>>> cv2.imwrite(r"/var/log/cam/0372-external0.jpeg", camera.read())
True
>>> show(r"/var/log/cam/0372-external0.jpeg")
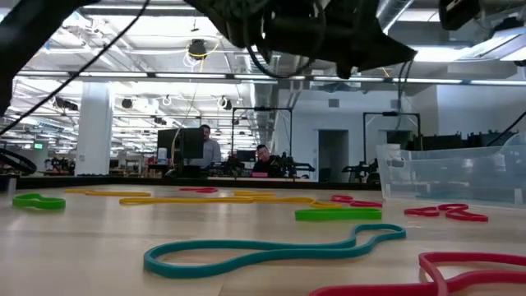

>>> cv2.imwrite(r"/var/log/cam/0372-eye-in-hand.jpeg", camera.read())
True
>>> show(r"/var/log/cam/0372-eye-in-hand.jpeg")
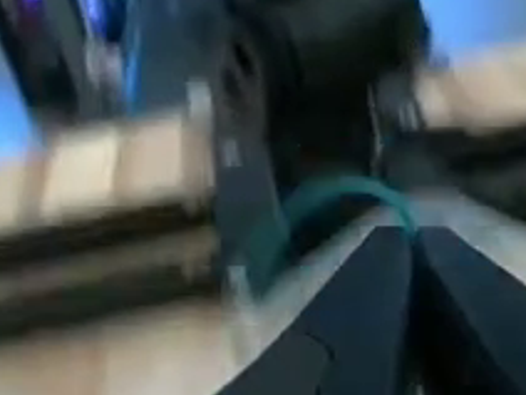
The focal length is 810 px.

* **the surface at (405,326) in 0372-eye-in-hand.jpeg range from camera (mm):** 78
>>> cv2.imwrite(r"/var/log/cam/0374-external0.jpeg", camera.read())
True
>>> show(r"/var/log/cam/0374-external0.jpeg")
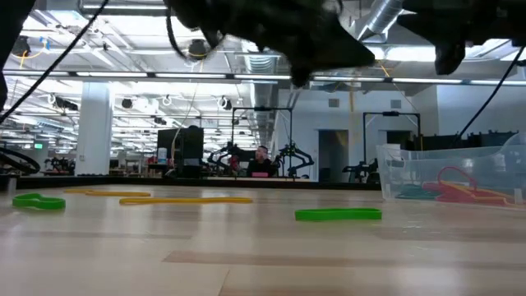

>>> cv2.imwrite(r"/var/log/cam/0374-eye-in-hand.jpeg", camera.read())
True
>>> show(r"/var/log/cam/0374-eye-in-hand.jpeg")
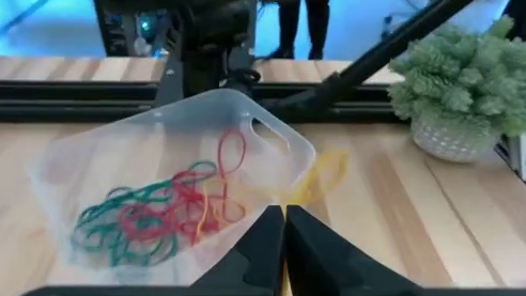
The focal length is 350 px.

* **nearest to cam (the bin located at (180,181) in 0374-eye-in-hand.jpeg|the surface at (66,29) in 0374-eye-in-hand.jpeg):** bin located at (180,181) in 0374-eye-in-hand.jpeg
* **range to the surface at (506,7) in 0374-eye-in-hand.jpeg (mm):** 380
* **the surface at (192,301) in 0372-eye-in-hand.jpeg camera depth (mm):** 412
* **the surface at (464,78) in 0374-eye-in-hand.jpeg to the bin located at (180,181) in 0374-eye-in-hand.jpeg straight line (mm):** 291
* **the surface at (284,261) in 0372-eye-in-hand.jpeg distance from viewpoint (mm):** 387
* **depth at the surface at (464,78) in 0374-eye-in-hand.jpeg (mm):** 324
